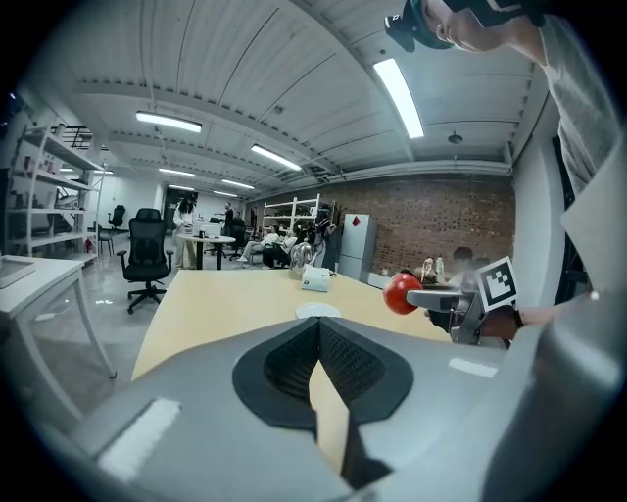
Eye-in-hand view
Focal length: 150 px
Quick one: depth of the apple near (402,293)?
Its depth is about 0.24 meters.
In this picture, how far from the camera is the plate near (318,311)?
Roughly 0.48 meters.
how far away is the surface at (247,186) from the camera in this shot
About 4.65 meters from the camera.
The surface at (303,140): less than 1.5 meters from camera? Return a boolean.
False
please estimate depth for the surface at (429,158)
The surface at (429,158) sits about 2.15 meters away.
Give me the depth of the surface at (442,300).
Roughly 0.18 meters.
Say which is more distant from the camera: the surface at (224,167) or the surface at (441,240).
The surface at (224,167) is deeper.
